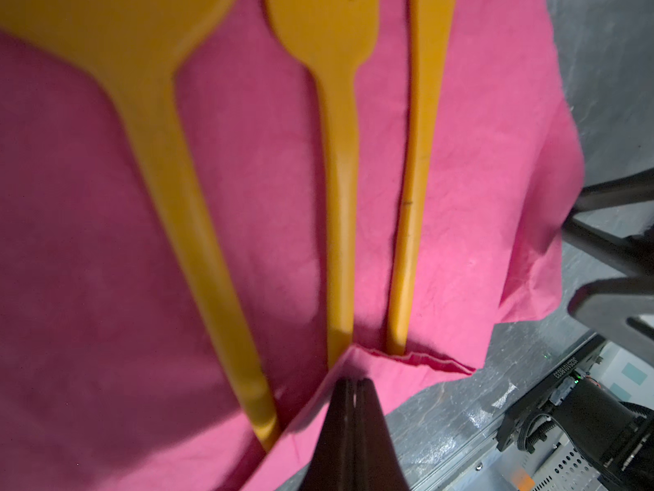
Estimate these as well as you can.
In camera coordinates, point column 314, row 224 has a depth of 2.7 inches.
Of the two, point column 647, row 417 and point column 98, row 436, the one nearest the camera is point column 98, row 436.
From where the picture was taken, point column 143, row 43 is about 1.7 inches away.
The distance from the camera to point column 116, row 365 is 2.6 inches.
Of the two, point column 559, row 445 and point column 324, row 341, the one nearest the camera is point column 324, row 341.
